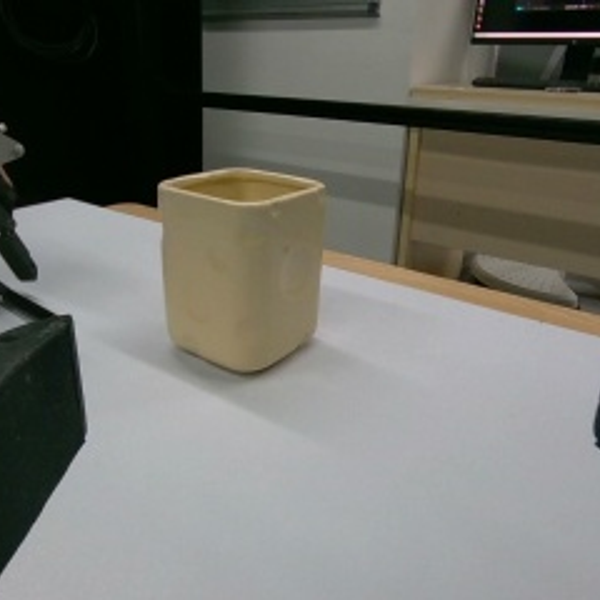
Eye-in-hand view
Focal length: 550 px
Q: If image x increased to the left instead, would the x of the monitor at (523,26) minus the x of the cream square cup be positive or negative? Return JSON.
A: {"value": "negative"}
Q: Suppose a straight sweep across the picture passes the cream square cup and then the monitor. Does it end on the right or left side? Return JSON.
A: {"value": "right"}
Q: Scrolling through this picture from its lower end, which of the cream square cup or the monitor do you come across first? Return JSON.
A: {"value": "the cream square cup"}
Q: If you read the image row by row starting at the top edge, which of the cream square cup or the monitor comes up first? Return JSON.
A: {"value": "the monitor"}
